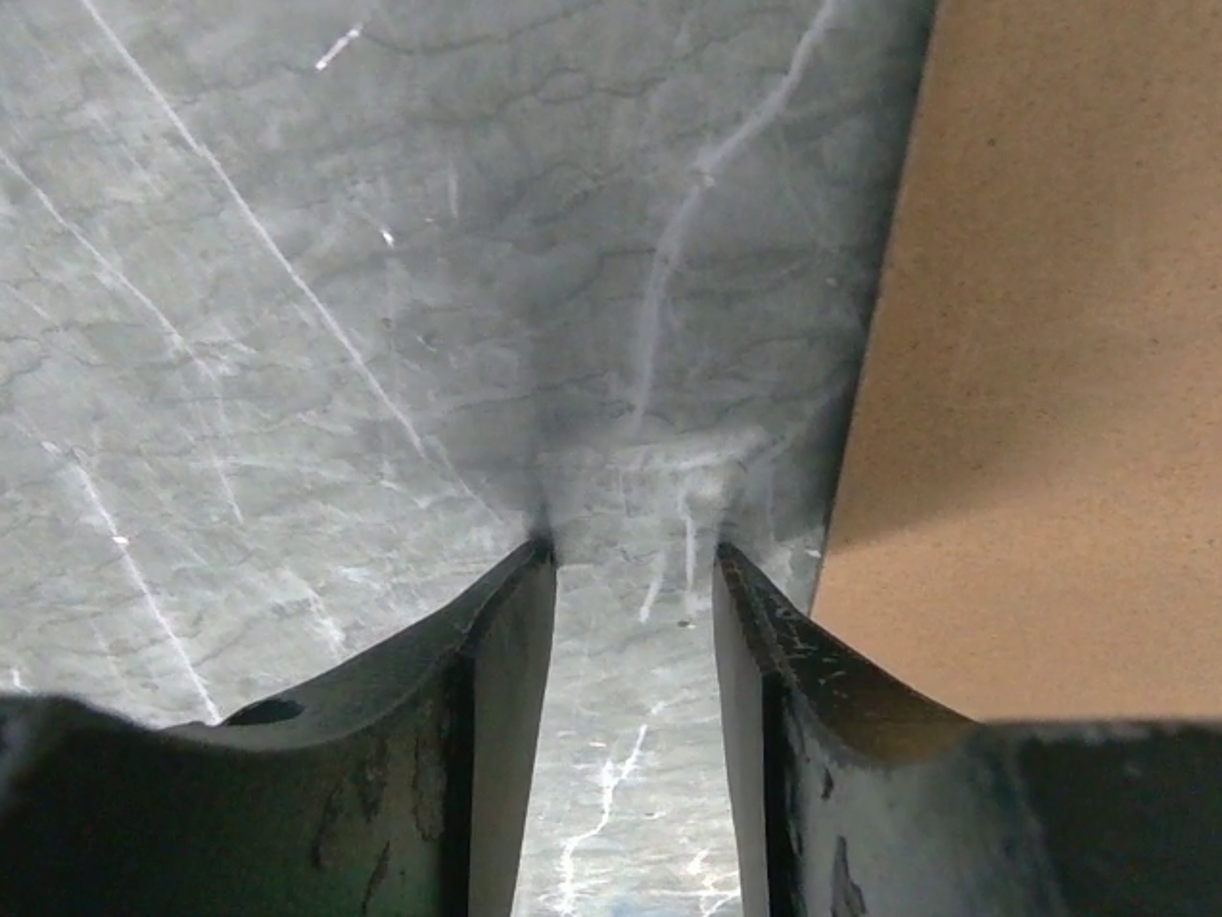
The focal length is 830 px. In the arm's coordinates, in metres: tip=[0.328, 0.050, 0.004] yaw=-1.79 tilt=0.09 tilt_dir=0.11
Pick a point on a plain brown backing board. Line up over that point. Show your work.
Plain brown backing board: at (1155, 518)
Spot straight below the gripper: (631, 557)
Gap right in the image: about 0.088 m
Gap up in the image: about 0.014 m
Image right, in the arm's axes = (cos(yaw), sin(yaw)) = (cos(-1.79), sin(-1.79)) = (-0.217, -0.976)
Image up, in the arm's axes = (-sin(yaw), cos(yaw)) = (0.976, -0.217)
Move = gap right * image right + gap up * image up = 0.088 * (-0.217, -0.976) + 0.014 * (0.976, -0.217) = (-0.005, -0.089) m
New position = tip + move = (0.328, 0.050) + (-0.005, -0.089) = (0.323, -0.039) m
Length of the move = sqrt((-0.005)^2 + (-0.089)^2) = 0.089 m
Lined up before moving (within 0.02 m)? 0.089 >= 0.02, so no
